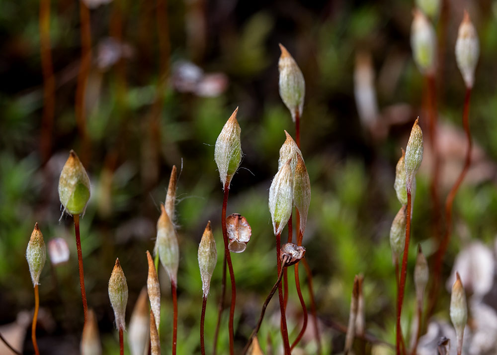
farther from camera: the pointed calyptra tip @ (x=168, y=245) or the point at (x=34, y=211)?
the point at (x=34, y=211)
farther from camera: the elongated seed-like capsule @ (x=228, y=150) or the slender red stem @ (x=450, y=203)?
the slender red stem
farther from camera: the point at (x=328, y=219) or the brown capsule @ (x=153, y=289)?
the point at (x=328, y=219)
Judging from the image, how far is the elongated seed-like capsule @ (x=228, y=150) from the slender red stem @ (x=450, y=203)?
32 millimeters
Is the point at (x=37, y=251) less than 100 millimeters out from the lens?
yes
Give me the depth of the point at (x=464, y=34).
72 millimeters
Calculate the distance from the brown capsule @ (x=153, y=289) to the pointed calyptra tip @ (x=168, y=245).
4 millimeters
